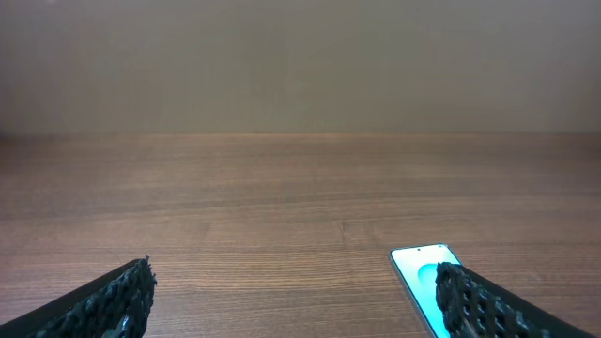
The phone, left or right of the fingertips, and how much (inches)? Count right as positive. -> 4.8
if the hand moves 4 inches straight ahead, does it still fall short of the phone
Reply YES or NO. -> YES
